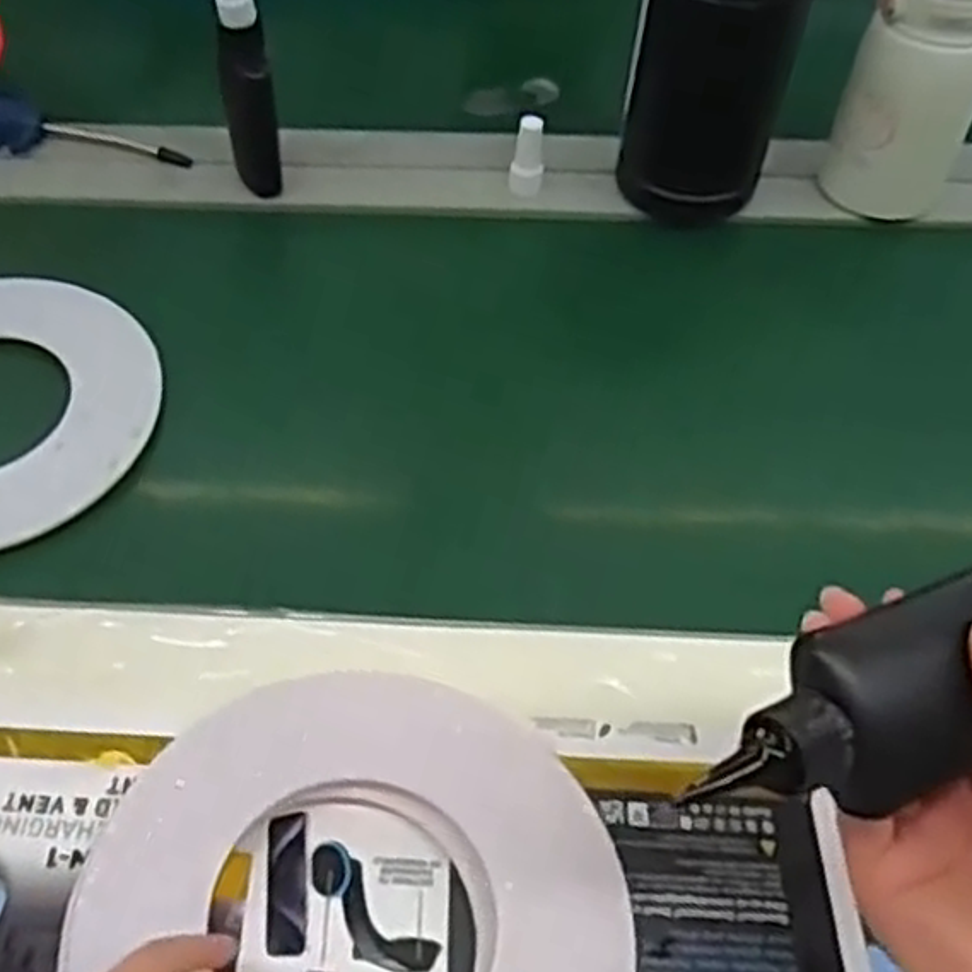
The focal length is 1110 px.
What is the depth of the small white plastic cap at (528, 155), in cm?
70.7
